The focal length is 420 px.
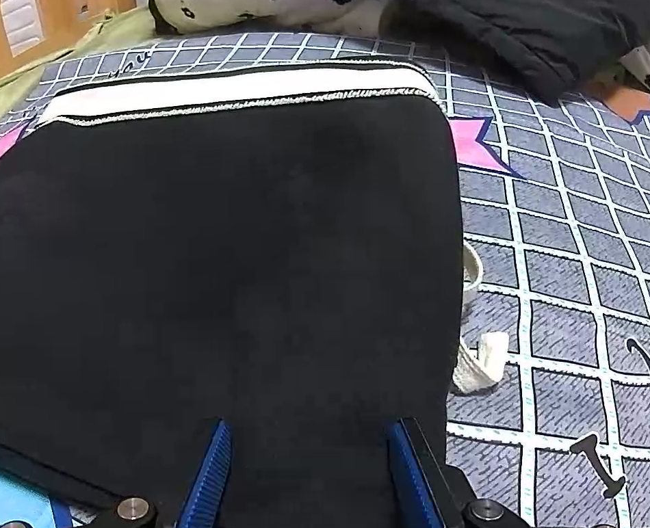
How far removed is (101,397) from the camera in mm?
119

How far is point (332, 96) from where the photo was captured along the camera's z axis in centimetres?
20.0

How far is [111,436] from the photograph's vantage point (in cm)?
11.0

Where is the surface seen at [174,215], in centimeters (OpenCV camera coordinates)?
(-6.3, -2.2, 17.2)

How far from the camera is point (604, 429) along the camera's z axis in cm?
13.6

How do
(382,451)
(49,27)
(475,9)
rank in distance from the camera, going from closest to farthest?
(382,451)
(475,9)
(49,27)

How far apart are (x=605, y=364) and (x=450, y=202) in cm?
10.6

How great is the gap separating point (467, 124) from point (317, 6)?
0.324 meters

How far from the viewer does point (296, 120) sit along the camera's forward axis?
195mm

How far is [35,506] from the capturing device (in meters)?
0.112

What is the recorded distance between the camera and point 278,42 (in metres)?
0.475

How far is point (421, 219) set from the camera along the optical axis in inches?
6.01

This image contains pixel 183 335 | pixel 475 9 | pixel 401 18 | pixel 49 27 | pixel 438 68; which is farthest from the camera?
pixel 49 27

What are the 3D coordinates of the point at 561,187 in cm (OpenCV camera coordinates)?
(16.8, -5.9, 26.5)

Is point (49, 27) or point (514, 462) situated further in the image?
point (49, 27)

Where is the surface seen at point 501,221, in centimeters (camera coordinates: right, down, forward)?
(10.4, -2.8, 23.4)

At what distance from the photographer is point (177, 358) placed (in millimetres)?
129

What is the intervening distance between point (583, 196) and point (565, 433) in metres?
0.191

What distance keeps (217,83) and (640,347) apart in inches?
10.86

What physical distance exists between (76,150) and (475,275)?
0.238 meters

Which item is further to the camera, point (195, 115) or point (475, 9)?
point (475, 9)

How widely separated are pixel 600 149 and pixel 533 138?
73mm

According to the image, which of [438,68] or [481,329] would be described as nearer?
[481,329]
